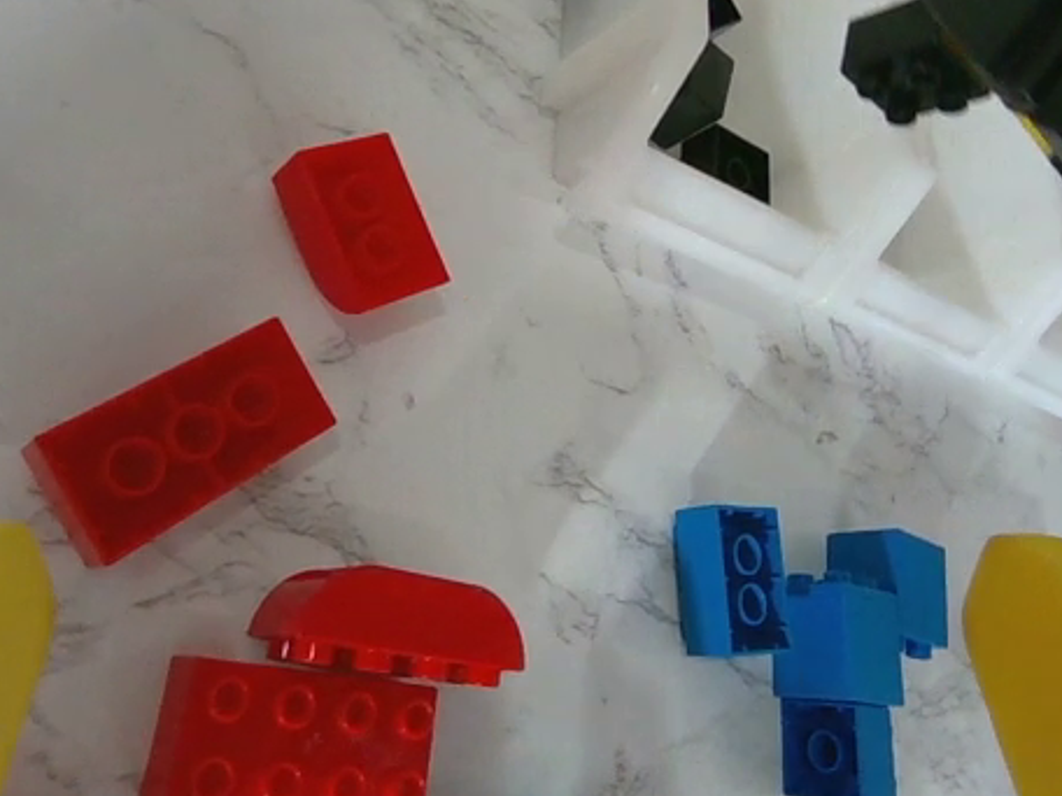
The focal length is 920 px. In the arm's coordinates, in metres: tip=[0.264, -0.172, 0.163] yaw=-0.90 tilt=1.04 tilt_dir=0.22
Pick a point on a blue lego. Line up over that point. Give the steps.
Blue lego: at (730, 569)
Spot straight below the gripper: (110, 608)
Error right in the image: about 0.190 m
Error up in the image: about 0.020 m
Image right, in the arm's axes = (cos(yaw), sin(yaw)) = (cos(-0.90), sin(-0.90)) = (0.622, -0.783)
Image up, in the arm's axes = (-sin(yaw), cos(yaw)) = (0.783, 0.622)
Move = error right * image right + error up * image up = 0.190 * (0.622, -0.783) + 0.020 * (0.783, 0.622) = (0.134, -0.136) m
Goal = tip + move = (0.264, -0.172) + (0.134, -0.136) = (0.398, -0.308) m
Length of the move = sqrt(0.134^2 + (-0.136)^2) = 0.191 m
Already lined up (within 0.02 m)? 0.191 >= 0.02, so no
